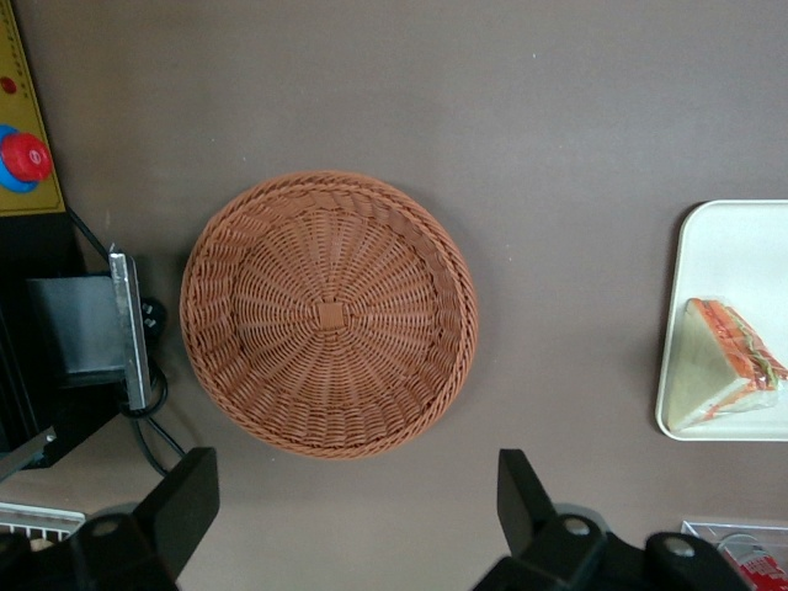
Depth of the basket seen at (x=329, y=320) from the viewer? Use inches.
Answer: About 19.9 in from the camera.
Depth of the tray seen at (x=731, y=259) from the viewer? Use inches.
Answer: About 19.4 in from the camera.
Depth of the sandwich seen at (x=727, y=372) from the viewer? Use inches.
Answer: About 17.0 in from the camera.
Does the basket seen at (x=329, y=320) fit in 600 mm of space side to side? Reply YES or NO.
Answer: YES
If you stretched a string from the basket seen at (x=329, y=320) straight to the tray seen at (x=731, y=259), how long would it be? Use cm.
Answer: Estimated: 42.4 cm.
